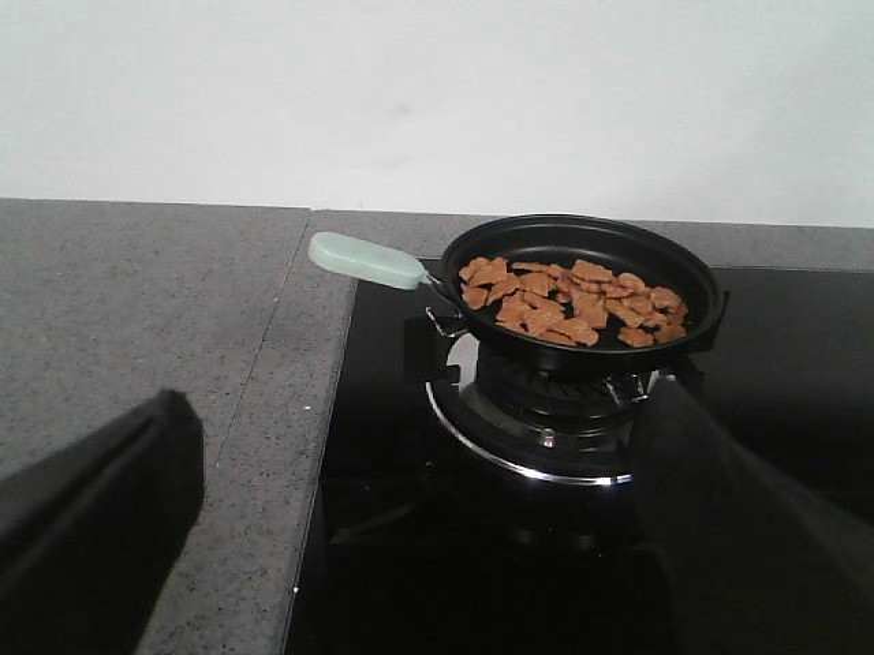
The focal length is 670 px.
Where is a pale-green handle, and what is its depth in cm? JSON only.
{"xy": [366, 261], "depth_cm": 35.9}
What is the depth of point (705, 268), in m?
0.420
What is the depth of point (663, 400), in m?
0.102
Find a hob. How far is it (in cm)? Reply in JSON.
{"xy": [396, 505], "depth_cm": 35.9}
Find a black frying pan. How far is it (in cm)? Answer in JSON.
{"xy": [587, 287], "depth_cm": 40.9}
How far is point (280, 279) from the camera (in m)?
0.557
